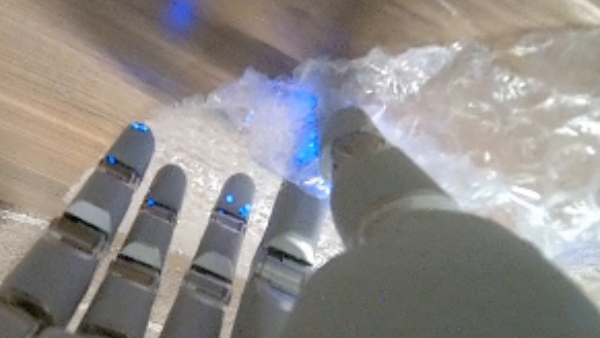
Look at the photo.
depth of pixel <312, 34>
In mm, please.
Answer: I'd say 139 millimeters.
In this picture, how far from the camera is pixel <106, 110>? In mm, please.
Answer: That's 226 millimeters.
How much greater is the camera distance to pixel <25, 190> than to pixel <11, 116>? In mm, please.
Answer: About 242 millimeters.
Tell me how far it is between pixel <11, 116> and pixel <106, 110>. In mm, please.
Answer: ~101 millimeters
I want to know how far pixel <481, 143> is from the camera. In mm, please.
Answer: Roughly 150 millimeters from the viewpoint.
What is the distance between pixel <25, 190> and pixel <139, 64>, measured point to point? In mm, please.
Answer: roughly 443 millimeters
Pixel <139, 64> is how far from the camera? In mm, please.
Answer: About 177 millimeters.
